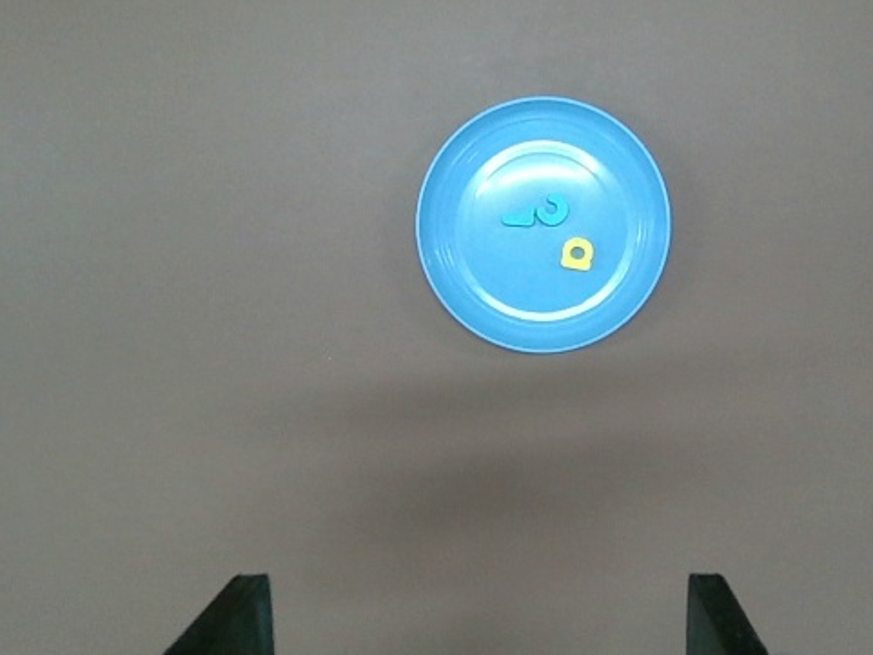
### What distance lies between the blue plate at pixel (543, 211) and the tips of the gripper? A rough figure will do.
~423 mm

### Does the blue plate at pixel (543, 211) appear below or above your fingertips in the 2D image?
above

